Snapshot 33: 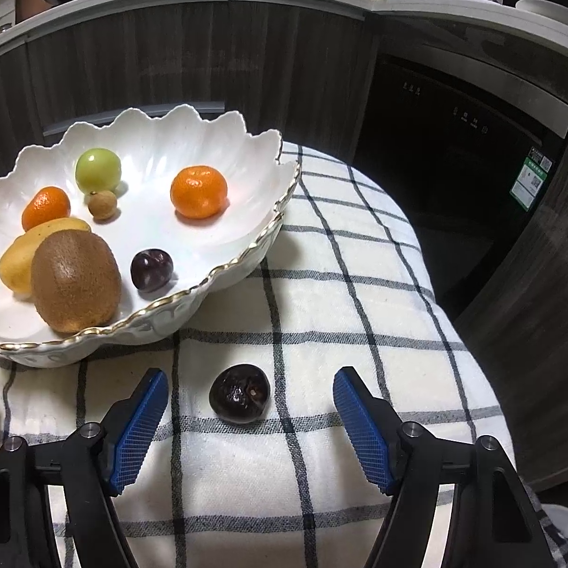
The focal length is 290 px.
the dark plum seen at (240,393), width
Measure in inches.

1 inch

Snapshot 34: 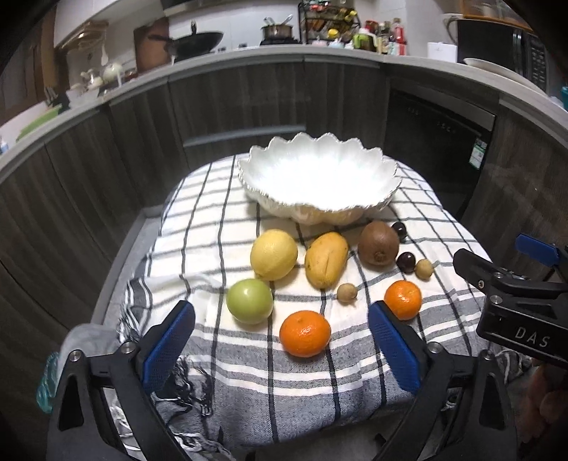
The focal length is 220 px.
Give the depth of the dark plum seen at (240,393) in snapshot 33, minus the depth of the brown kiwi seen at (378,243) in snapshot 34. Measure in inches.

-5 inches

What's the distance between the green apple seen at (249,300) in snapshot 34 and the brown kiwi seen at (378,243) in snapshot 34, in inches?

7 inches

